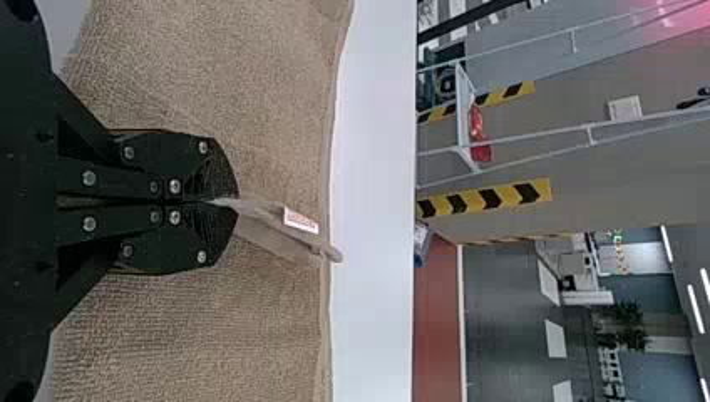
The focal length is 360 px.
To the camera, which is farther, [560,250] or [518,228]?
[560,250]

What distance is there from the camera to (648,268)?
10.973m

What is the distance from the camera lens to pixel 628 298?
11468mm

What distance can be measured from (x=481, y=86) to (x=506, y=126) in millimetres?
341

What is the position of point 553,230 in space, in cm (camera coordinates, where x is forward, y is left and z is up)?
(228.5, -121.9, -19.5)

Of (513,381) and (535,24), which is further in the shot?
(513,381)

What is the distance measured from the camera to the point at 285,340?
0.230 m

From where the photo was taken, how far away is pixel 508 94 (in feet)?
6.901

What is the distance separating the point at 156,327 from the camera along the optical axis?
16.8 cm

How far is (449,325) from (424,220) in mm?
833

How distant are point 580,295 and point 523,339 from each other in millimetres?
4251

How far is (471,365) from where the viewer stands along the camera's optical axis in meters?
2.746

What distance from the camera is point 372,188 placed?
1.224 feet

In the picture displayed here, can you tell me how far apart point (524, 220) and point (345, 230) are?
209.8 cm

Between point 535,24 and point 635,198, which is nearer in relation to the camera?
point 635,198

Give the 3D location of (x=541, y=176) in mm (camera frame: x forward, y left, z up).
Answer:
(1835, -919, 115)

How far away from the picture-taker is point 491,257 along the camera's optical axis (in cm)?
364.2

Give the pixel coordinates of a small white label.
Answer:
(300,220)
